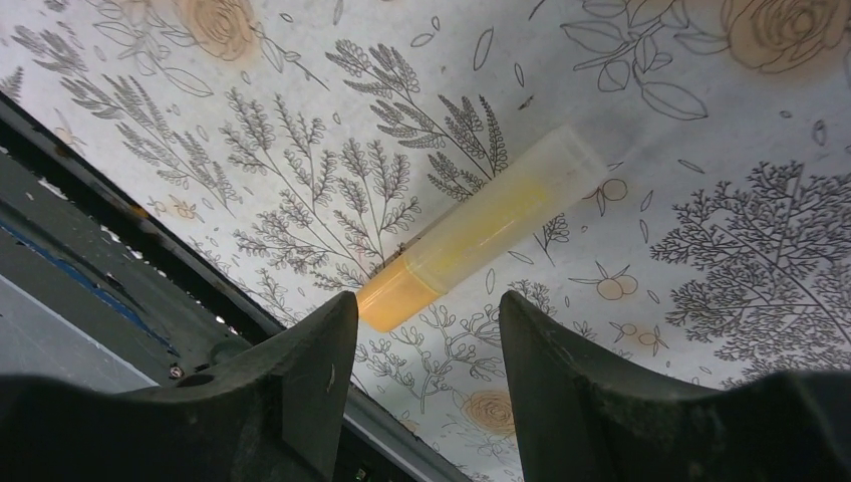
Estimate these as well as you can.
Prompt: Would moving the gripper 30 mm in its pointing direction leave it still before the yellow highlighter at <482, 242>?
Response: No.

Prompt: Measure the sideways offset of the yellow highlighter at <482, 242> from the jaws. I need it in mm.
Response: Right 20 mm.

